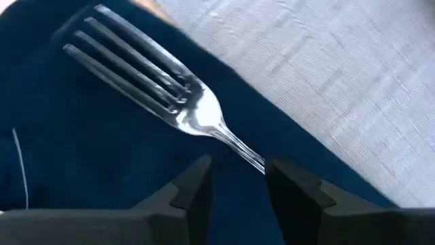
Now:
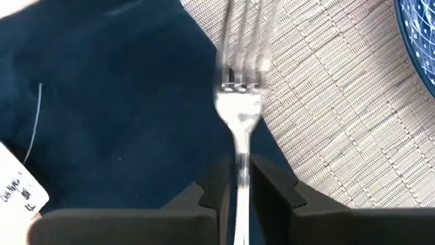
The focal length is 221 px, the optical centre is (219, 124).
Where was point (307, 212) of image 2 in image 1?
on the gripper
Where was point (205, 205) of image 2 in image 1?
on the gripper
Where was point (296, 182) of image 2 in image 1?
on the gripper
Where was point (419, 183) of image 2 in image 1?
out of view
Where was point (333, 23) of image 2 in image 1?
out of view
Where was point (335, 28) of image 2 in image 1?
out of view
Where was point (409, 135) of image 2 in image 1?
out of view
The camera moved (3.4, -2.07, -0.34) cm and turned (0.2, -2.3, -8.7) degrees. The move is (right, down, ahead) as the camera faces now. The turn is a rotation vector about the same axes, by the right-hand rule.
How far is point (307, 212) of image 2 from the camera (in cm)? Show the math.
Same point in image 1: it moves with the camera, so can't triangulate
Depth by eye ~ 5.3 cm
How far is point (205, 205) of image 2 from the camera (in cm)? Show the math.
Same point in image 1: it moves with the camera, so can't triangulate
Depth by eye ~ 5.8 cm
